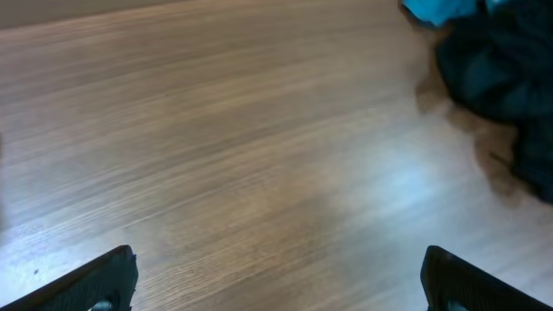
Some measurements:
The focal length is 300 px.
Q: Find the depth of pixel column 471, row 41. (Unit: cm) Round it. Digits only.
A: 44
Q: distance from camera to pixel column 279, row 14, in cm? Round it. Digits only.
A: 45
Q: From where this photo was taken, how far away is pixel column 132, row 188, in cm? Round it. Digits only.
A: 34
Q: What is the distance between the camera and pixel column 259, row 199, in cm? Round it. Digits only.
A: 37
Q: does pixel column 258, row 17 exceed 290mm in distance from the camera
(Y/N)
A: Y.
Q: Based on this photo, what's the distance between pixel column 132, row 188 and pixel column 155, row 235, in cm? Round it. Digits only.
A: 6
